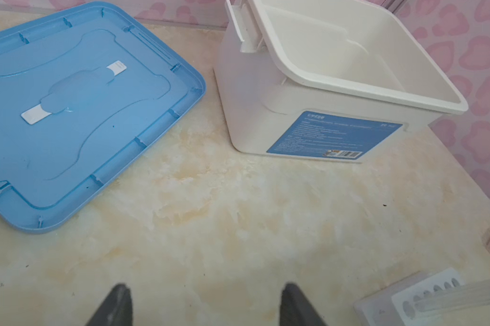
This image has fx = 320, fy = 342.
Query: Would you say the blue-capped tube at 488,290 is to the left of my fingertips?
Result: no
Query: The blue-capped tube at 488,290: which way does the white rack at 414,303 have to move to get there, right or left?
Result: right
